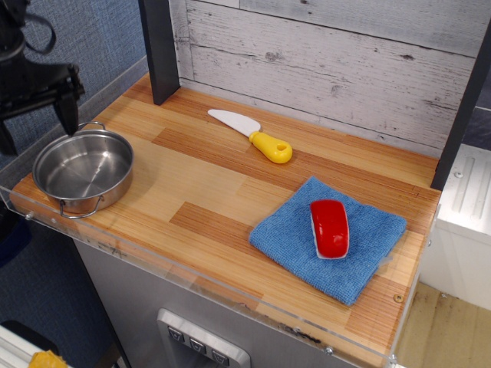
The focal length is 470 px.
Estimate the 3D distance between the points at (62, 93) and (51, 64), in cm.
2.6
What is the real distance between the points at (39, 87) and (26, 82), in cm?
1.2
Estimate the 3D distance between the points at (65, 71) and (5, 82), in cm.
5.0
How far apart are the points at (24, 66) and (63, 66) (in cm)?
4.1
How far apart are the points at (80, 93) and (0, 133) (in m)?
0.074
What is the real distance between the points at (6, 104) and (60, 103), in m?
0.043
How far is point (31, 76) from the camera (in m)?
0.371
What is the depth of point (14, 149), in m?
0.415
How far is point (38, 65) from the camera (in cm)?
39.7
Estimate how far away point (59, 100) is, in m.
0.400
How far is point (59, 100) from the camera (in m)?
0.400
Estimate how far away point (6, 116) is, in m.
0.394
